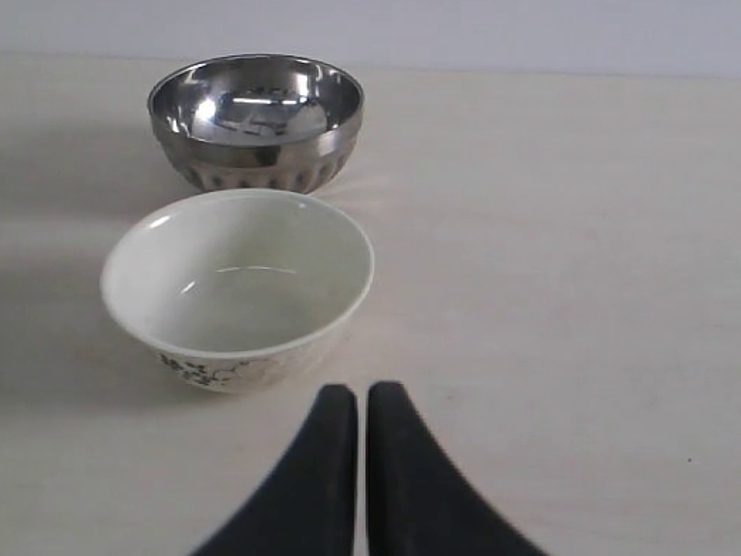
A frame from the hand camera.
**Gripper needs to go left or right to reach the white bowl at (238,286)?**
left

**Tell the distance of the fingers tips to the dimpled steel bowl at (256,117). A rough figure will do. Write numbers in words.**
three hundred ninety-eight millimetres

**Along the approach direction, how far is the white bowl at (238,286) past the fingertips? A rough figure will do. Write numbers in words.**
two hundred fifty-nine millimetres

